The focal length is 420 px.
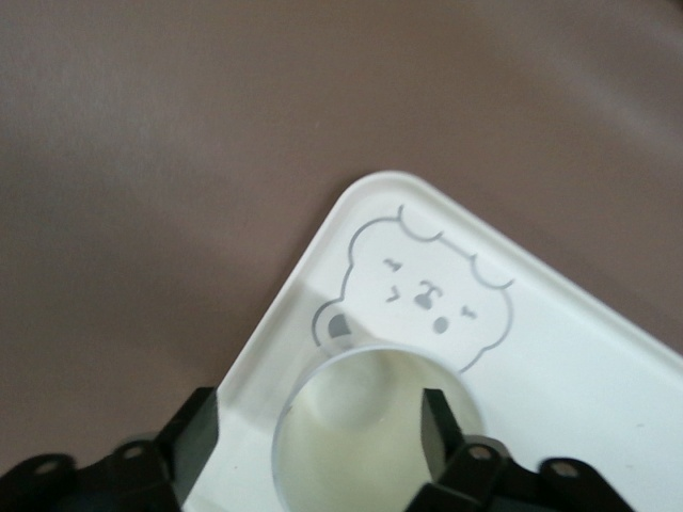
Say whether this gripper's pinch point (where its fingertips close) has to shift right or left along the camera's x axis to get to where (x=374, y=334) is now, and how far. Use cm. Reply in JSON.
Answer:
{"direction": "right", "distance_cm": 2.6}

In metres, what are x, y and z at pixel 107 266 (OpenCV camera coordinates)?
(-0.122, 0.003, 0.210)

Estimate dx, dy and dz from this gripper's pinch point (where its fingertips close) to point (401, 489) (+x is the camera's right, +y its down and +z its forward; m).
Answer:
(0.037, 0.044, 0.027)

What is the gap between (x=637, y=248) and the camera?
244 mm

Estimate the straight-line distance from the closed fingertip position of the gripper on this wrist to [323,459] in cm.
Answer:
5.1

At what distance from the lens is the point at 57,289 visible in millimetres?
207

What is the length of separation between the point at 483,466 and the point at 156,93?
0.223 meters

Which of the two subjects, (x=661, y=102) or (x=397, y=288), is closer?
(x=397, y=288)

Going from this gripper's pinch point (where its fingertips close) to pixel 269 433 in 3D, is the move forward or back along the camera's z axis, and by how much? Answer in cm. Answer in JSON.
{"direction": "forward", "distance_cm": 4.8}

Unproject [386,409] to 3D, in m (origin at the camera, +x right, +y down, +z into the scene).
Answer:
(0.022, 0.077, 0.214)

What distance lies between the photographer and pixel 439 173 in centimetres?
23.1

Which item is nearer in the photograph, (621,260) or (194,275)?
(194,275)

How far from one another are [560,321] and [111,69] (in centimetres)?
27.8

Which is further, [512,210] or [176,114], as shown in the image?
[512,210]

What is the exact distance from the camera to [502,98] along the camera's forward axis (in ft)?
0.776

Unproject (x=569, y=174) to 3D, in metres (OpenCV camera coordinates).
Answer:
(0.131, -0.050, 0.240)

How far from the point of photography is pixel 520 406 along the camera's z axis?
230 millimetres

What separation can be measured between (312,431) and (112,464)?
113 millimetres

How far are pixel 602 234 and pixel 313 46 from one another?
0.649 ft

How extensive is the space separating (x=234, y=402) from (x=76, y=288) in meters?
0.099

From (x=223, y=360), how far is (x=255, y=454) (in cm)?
5.1

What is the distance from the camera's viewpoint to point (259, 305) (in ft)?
0.717

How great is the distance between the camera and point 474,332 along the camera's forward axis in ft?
0.746

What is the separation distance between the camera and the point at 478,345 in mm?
228

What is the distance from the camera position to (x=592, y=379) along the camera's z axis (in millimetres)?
236
